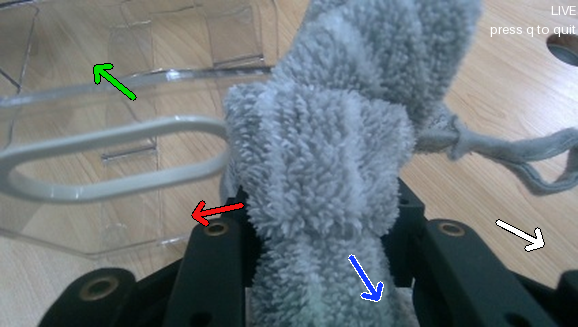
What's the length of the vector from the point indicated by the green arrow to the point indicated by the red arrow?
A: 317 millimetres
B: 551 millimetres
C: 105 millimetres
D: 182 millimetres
D: 182 millimetres
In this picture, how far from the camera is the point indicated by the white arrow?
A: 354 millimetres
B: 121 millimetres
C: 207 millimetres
C: 207 millimetres
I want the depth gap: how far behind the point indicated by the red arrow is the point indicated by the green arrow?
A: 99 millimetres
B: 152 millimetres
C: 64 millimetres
C: 64 millimetres
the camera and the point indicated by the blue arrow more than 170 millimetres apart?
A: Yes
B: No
B: No
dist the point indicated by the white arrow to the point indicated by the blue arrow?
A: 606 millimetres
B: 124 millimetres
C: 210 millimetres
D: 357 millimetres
C: 210 millimetres
